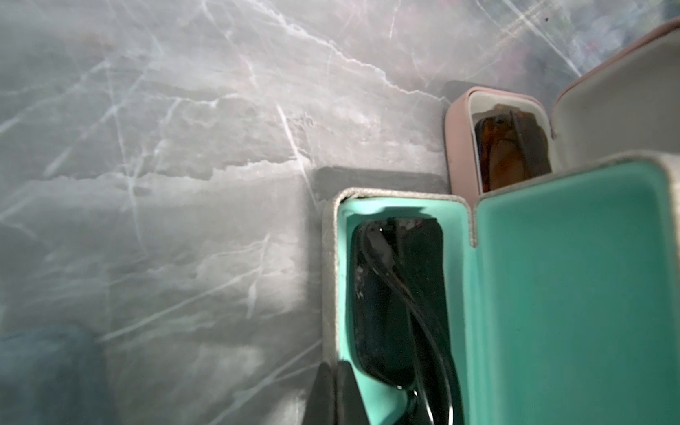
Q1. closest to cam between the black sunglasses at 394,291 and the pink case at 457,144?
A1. The black sunglasses

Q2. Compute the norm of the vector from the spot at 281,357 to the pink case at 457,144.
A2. About 4.7 in

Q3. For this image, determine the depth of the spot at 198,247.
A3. About 3.7 in

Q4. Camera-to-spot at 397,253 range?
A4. About 4.1 in

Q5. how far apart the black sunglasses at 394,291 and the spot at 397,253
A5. About 0.5 in

